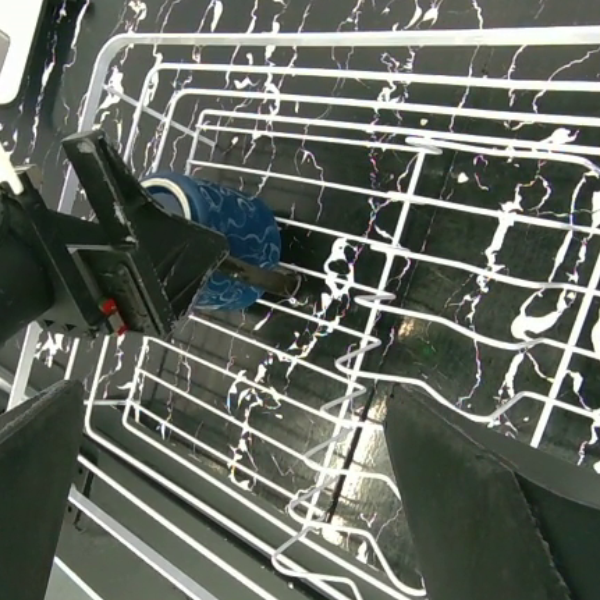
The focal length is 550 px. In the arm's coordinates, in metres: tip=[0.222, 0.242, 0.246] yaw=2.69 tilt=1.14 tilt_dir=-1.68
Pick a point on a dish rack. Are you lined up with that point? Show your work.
Dish rack: at (261, 112)
Where the gripper would land if lowered straight down: (456, 404)
Offset right in the picture ≈ -0.132 m
Offset up in the picture ≈ 0.234 m
Picture right, in the arm's axes = (cos(yaw), sin(yaw)) = (cos(2.69), sin(2.69)) = (-0.900, 0.436)
Picture up, in the arm's axes = (-sin(yaw), cos(yaw)) = (-0.436, -0.900)
Move = offset right * picture right + offset up * picture up = -0.132 * (-0.900, 0.436) + 0.234 * (-0.436, -0.900) = (0.017, -0.268) m
Target = tip + move = (0.222, 0.242) + (0.017, -0.268) = (0.239, -0.026) m
Distance to move = sqrt(0.017^2 + (-0.268)^2) = 0.269 m
Lined up (within 0.02 m)? 0.269 >= 0.02, so no
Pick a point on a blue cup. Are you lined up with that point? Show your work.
Blue cup: at (223, 209)
Where the gripper would land if lowered straight down: (456, 404)
Offset right in the picture ≈ -0.106 m
Offset up in the picture ≈ 0.120 m
Picture right, in the arm's axes = (cos(yaw), sin(yaw)) = (cos(2.69), sin(2.69)) = (-0.900, 0.436)
Picture up, in the arm's axes = (-sin(yaw), cos(yaw)) = (-0.436, -0.900)
Move = offset right * picture right + offset up * picture up = -0.106 * (-0.900, 0.436) + 0.120 * (-0.436, -0.900) = (0.043, -0.154) m
Target = tip + move = (0.222, 0.242) + (0.043, -0.154) = (0.265, 0.088) m
Distance to move = sqrt(0.043^2 + (-0.154)^2) = 0.160 m
Lined up (within 0.02 m)? 0.160 >= 0.02, so no
